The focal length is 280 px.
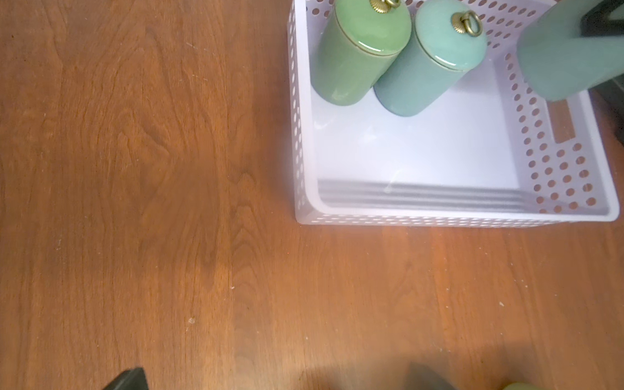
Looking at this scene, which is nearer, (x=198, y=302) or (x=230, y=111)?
(x=198, y=302)

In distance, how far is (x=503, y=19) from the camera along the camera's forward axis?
0.397 metres

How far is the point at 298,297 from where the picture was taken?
0.274 metres

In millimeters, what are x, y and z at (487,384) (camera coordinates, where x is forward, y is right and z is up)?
(319, 190, -196)

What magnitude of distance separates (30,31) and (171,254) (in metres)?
0.251

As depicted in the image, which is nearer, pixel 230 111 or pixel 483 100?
pixel 230 111

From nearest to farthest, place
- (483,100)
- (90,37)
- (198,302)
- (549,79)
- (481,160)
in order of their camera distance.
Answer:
(198,302)
(90,37)
(549,79)
(481,160)
(483,100)

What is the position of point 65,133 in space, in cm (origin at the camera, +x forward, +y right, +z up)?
(24.1, -23.3, 5.4)

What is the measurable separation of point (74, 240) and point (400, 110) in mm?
371

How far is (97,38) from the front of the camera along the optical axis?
0.276 m

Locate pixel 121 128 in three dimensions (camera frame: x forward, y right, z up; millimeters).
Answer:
(260, -189, 61)

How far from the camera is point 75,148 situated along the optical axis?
241mm

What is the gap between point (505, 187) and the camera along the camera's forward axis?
1.303 ft

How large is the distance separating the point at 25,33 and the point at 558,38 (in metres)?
0.502

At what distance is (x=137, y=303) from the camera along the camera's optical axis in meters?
0.225

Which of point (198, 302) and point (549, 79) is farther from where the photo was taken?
point (549, 79)

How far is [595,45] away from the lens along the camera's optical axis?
0.274 metres

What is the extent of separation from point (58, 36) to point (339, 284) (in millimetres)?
370

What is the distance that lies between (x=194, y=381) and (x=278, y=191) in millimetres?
183

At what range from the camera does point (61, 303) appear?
8.10 inches

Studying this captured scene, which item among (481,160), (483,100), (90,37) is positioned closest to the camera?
(90,37)

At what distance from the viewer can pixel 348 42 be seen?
279 mm

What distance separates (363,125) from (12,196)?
0.357 m
